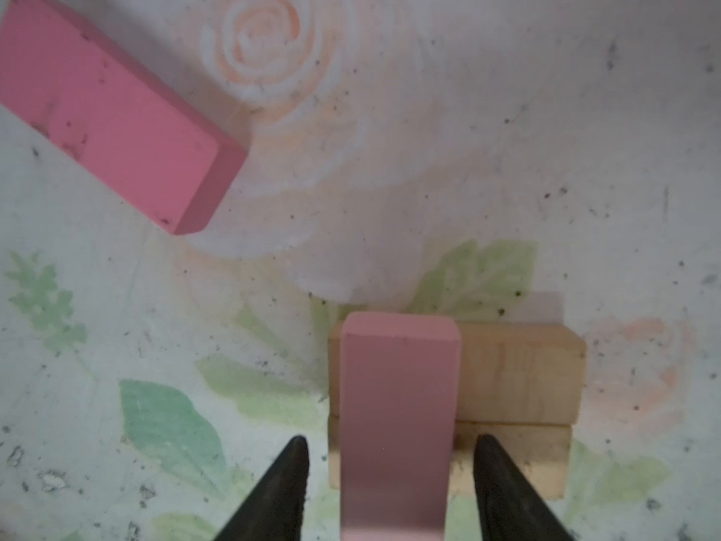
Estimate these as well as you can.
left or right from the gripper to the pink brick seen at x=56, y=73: Left
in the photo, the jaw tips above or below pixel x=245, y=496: Above
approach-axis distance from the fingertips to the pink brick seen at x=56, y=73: 3.5 centimeters
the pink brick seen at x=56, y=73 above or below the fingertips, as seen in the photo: Above
